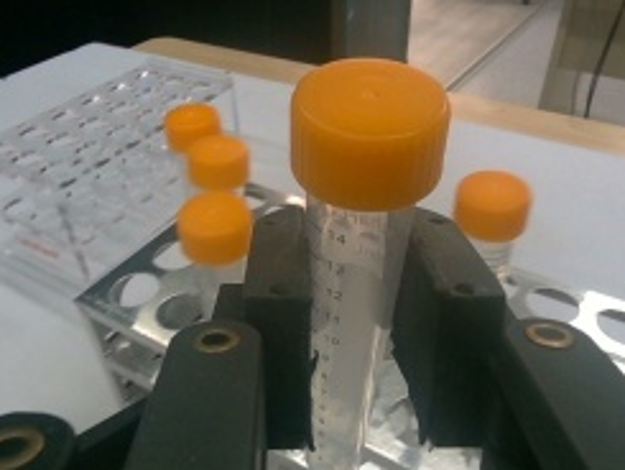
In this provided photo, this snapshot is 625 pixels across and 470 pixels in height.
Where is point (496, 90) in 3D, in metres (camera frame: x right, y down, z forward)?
(0.736, -0.576, 2.249)

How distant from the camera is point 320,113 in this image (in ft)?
0.215

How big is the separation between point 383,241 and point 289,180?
1.109 ft

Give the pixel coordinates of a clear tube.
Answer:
(348, 338)

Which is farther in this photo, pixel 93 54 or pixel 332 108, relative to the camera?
pixel 93 54

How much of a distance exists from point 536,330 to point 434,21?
3.195m

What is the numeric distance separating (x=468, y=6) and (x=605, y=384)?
11.583 feet

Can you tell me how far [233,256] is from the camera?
0.153 meters

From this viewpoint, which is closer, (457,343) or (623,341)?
(457,343)

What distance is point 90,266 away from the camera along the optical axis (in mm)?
314

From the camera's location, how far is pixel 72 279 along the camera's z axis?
0.320 metres

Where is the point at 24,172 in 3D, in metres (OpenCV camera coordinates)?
(-0.150, -0.032, 0.288)

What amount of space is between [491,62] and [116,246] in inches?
97.85

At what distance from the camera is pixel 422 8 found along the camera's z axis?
3.165 metres

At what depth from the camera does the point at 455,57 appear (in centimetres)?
255.1

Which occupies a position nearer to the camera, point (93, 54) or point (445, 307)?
point (445, 307)

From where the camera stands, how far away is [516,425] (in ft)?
0.230

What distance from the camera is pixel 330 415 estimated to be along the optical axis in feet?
0.337
